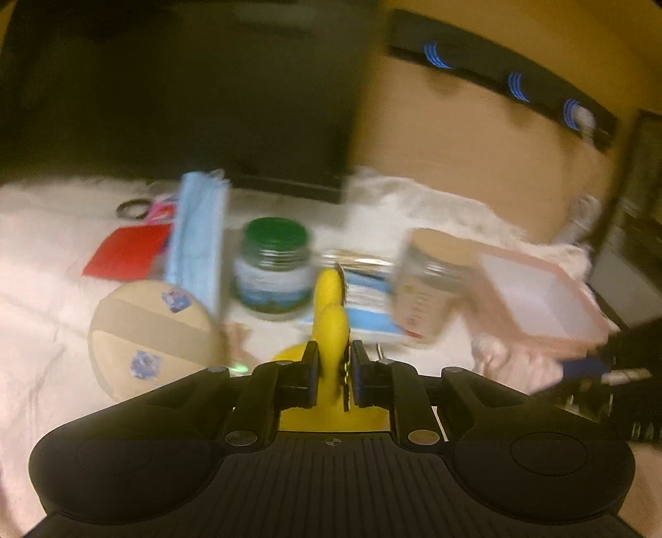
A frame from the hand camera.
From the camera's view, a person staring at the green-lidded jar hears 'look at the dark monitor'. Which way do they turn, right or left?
Left.
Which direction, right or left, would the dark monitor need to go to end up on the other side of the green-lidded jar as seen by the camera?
Right.
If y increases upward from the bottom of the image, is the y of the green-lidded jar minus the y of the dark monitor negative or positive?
Negative.
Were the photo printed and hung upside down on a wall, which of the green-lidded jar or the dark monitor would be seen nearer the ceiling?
The green-lidded jar.
